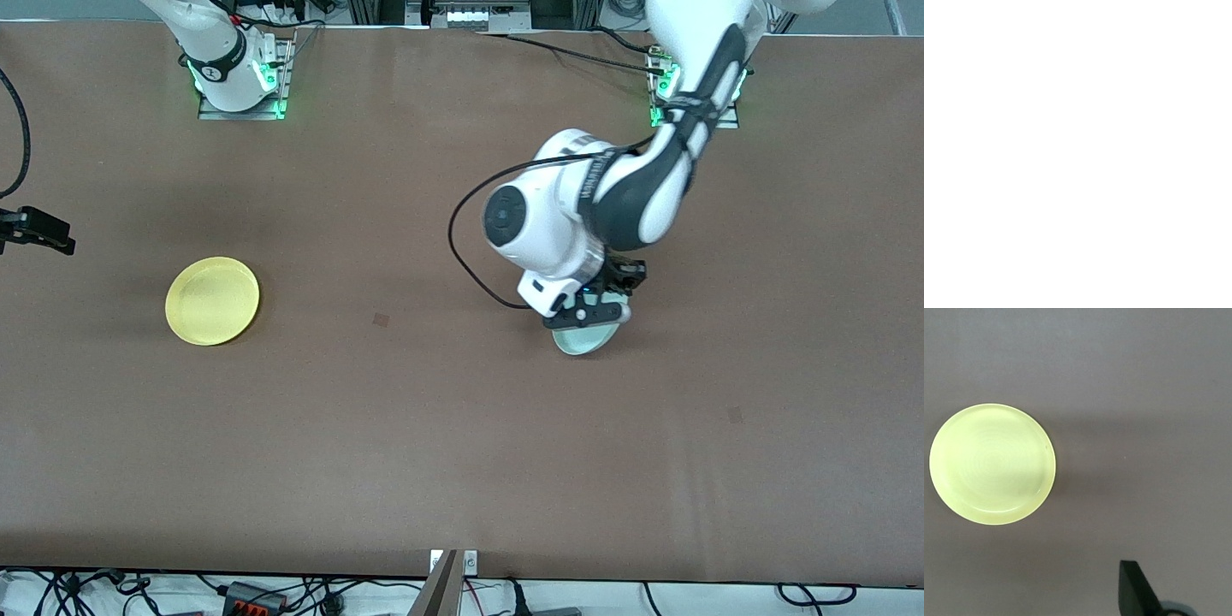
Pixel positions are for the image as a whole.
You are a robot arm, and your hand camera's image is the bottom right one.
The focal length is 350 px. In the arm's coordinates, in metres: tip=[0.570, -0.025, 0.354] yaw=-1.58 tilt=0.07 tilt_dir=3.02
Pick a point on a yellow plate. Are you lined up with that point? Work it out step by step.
Yellow plate: at (993, 463)
Spot straight below the gripper: (1035, 437)
Error right in the image: about -0.065 m
Error up in the image: about -0.041 m
Image right, in the arm's axes = (cos(yaw), sin(yaw)) = (cos(-1.58), sin(-1.58)) = (-0.009, -1.000)
Image up, in the arm's axes = (-sin(yaw), cos(yaw)) = (1.000, -0.009)
Move = error right * image right + error up * image up = -0.065 * (-0.009, -1.000) + (-0.041) * (1.000, -0.009) = (-0.040, 0.065) m
New position = tip + move = (0.570, -0.025) + (-0.040, 0.065) = (0.530, 0.040) m
Distance to move = sqrt((-0.040)^2 + 0.065^2) = 0.076 m
Lined up (within 0.02 m)? 0.076 >= 0.02, so no
